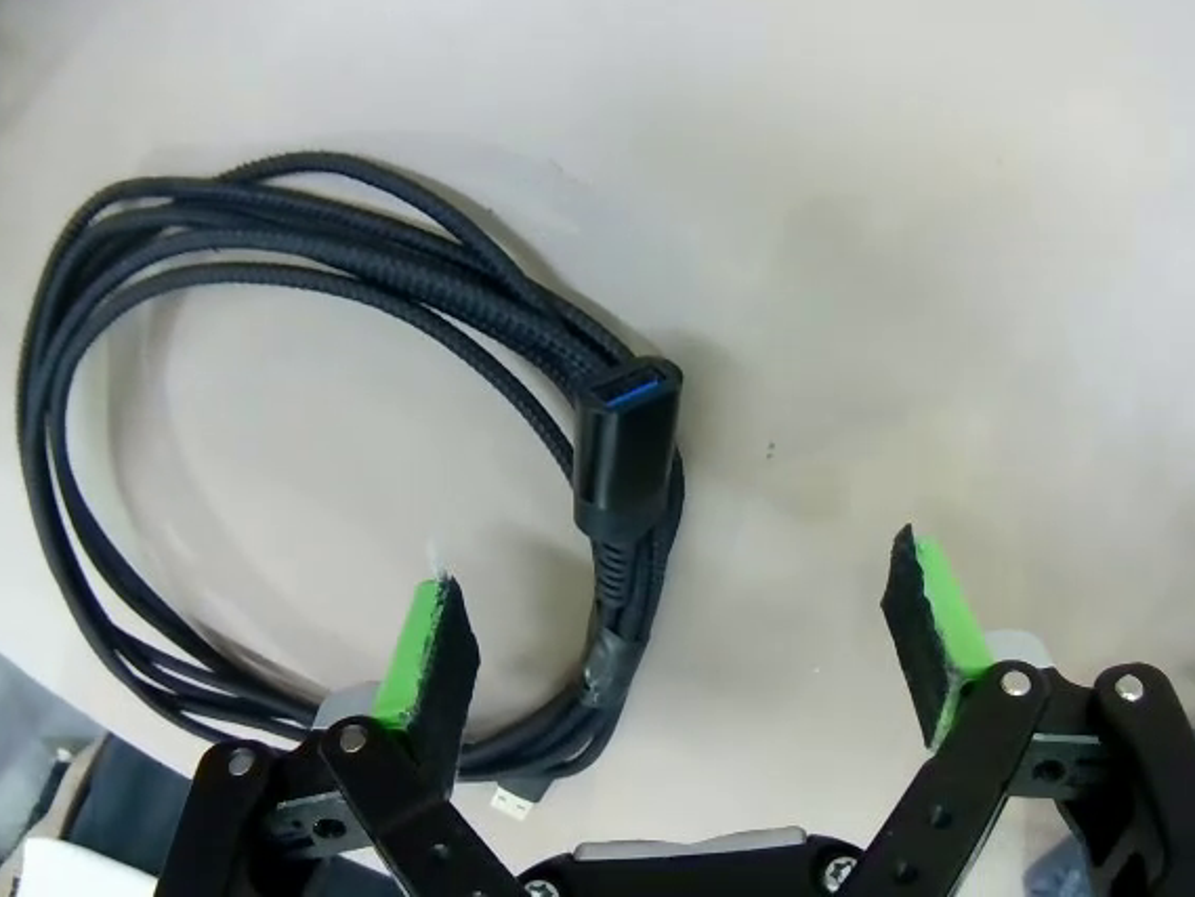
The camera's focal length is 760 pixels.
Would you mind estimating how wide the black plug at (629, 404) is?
1.7 cm
